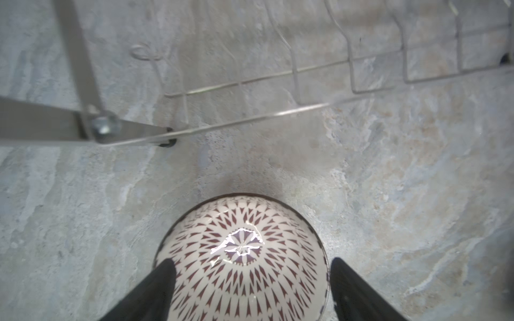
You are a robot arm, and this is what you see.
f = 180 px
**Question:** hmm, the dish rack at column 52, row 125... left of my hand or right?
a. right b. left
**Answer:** b

